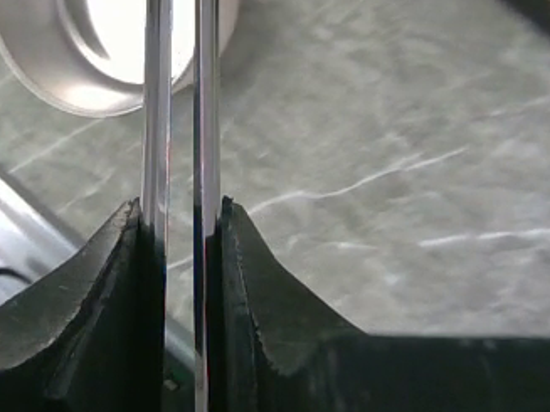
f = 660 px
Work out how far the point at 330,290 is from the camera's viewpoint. Depth: 38.7 cm.
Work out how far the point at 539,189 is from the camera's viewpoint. Depth: 34.4 cm.
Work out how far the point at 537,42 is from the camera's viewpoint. Depth: 32.1 cm.
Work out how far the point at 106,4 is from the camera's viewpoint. Depth: 35.2 cm.
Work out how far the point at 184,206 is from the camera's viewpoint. Depth: 38.8 cm.
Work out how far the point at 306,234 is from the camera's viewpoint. Depth: 37.9 cm.
